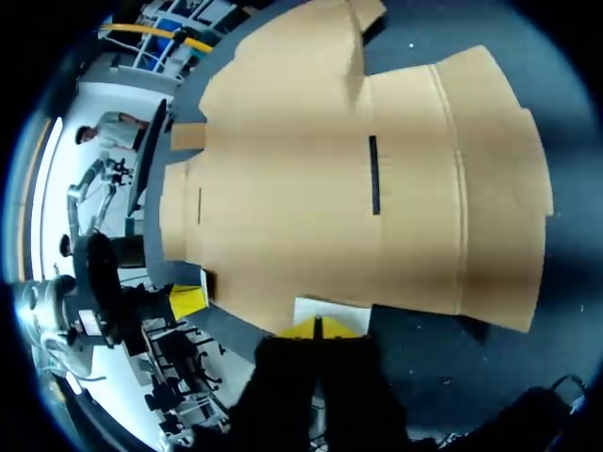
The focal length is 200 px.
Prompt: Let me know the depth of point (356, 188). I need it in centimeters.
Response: Maybe 10.0cm.

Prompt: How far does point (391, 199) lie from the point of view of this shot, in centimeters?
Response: I'd say 9.0cm.

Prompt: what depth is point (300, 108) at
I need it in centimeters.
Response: About 12.0cm.

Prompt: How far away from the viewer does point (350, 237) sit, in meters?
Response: I'd say 0.102m.

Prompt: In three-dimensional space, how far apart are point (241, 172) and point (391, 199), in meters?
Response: It comes to 0.124m.

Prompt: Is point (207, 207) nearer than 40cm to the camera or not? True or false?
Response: true

